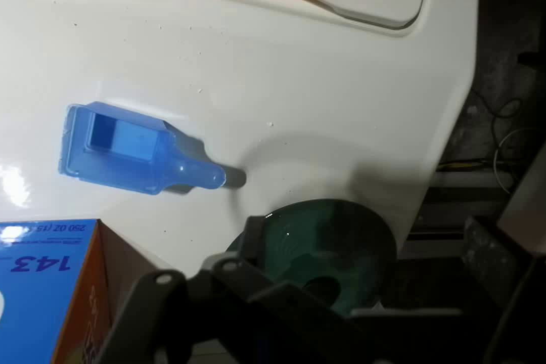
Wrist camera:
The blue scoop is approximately 6.7 centimetres in width.
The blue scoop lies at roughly 33.2 centimetres from the camera.
